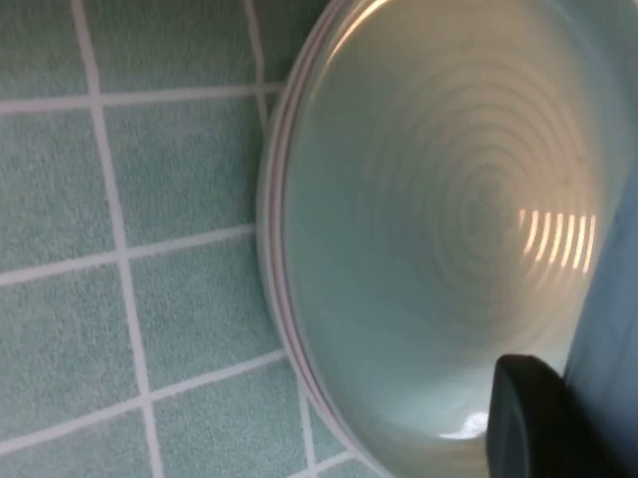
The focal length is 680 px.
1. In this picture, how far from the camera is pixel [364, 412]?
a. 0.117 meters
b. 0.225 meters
b
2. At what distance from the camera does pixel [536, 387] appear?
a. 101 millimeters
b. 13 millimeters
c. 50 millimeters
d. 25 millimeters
a
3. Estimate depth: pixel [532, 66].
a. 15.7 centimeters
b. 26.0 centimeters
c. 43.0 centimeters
b
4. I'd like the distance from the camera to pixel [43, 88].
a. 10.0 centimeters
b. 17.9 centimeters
b
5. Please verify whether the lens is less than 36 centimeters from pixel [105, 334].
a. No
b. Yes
b
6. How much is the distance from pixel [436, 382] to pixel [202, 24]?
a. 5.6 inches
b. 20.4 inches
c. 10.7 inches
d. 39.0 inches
a
